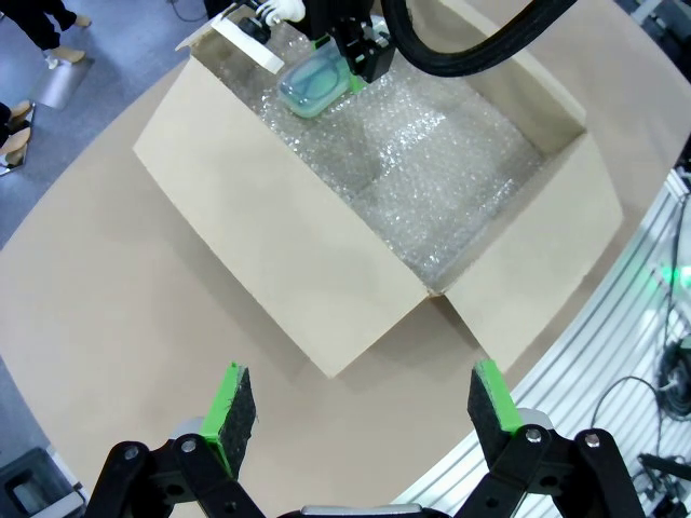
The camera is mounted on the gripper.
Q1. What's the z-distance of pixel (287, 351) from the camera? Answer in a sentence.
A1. It's 413 mm away.

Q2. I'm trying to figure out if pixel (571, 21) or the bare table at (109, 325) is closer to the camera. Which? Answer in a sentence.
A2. That's the bare table at (109, 325).

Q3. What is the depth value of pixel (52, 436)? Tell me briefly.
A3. Depth: 382 mm.

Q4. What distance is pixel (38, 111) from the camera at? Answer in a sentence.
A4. It's 1417 mm away.

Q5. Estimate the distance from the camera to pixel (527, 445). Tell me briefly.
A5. About 85 mm.

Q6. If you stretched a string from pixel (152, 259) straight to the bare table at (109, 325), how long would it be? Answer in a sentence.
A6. That's roughly 99 mm.

